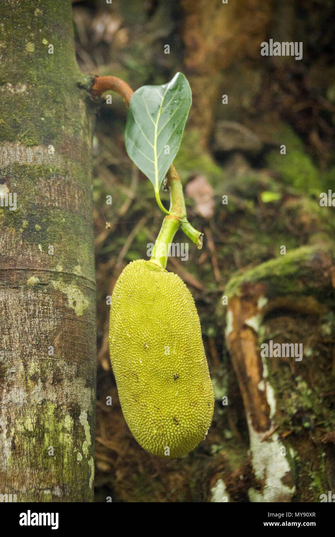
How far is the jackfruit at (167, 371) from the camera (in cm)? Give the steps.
Edge pixels: (139, 260), (179, 457)
Real size ≈ 21.4 cm
Size in pixels = √((179 - 139)² + (457 - 260)²) = 201 px
Focal length ≈ 1080 px
Distance from the camera = focal length · real size / size in pixels = 1080 · 21.4 / 201 = 115.0 cm
